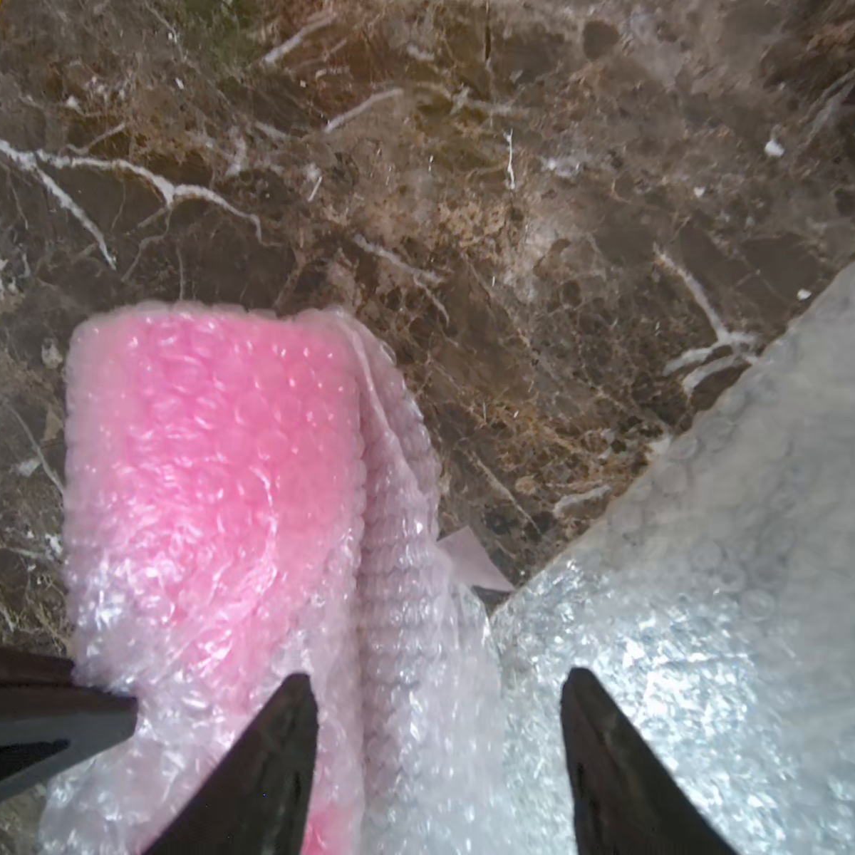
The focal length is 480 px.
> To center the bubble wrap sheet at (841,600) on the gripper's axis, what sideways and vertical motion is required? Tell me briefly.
Move 133 mm to the right and 31 mm down.
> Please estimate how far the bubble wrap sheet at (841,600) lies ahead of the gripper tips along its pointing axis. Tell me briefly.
Still 56 mm.
